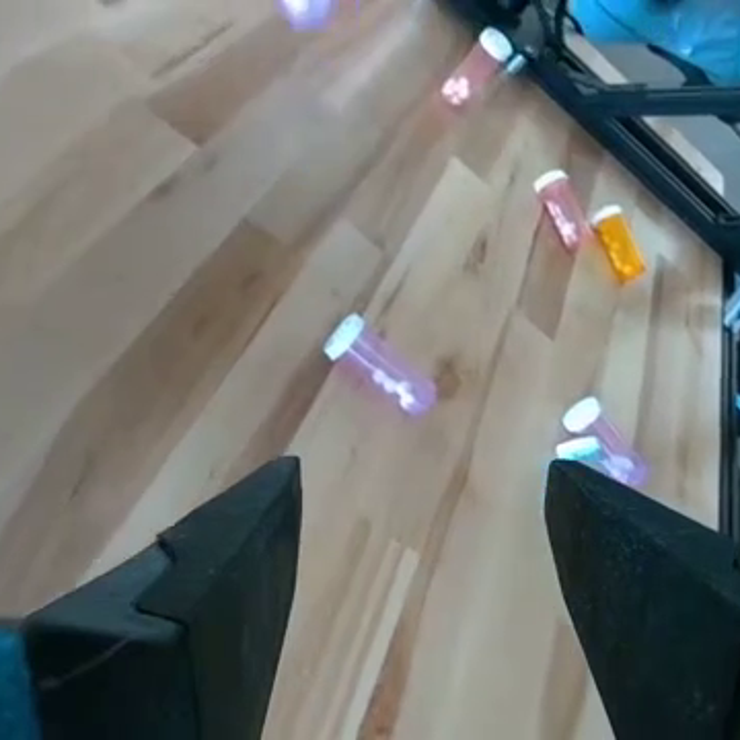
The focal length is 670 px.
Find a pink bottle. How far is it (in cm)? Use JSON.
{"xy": [356, 348], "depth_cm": 35.9}
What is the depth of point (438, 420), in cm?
38.7
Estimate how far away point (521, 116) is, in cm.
60.4
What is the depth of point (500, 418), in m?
0.415
